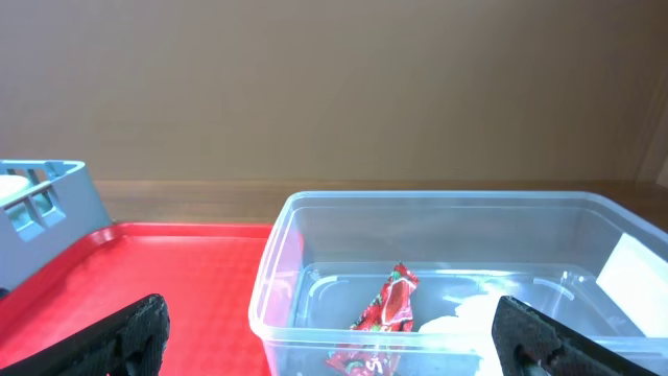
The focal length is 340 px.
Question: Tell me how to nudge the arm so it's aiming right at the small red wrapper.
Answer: right 4.9 centimetres, down 16.2 centimetres

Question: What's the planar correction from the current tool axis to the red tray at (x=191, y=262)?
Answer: left 17.1 centimetres, down 18.3 centimetres

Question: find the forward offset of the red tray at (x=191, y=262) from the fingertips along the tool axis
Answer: about 26.2 centimetres

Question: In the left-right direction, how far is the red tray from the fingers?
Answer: left 17.1 centimetres

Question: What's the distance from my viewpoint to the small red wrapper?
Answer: about 30.4 centimetres

